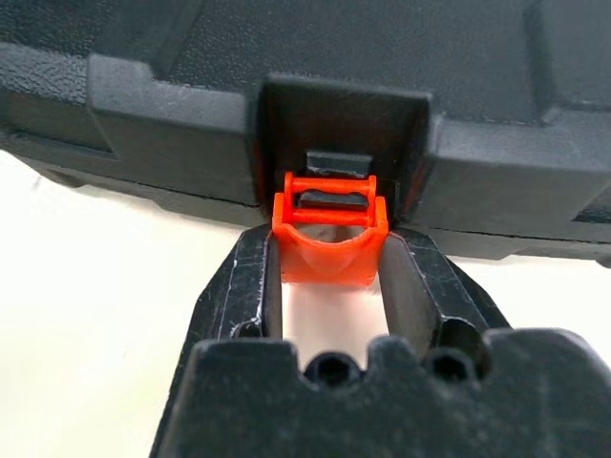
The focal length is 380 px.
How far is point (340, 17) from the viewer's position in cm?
8.8

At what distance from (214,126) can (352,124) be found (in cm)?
3.0

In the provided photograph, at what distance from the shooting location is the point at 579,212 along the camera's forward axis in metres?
0.088

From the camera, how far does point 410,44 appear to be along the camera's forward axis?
0.277ft

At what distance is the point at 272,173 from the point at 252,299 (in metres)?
0.041

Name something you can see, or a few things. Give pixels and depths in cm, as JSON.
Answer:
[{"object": "small orange latch", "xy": [329, 235], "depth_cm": 10.5}]

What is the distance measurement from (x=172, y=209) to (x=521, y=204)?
0.101m

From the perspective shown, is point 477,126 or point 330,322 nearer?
point 477,126

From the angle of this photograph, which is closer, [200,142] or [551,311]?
[200,142]

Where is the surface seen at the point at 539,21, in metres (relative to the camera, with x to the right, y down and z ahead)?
(0.054, -0.046, 0.085)

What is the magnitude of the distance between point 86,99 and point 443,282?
0.278ft

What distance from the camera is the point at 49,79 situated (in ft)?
0.274

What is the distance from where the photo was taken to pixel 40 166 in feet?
0.394

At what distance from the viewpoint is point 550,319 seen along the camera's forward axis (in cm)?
11.4

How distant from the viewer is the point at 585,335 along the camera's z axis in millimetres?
113

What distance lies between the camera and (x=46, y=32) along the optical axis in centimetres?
8.6

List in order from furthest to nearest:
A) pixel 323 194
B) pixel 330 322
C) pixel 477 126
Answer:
pixel 330 322, pixel 323 194, pixel 477 126

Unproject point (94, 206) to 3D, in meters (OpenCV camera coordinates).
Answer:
(-0.072, -0.007, 0.132)
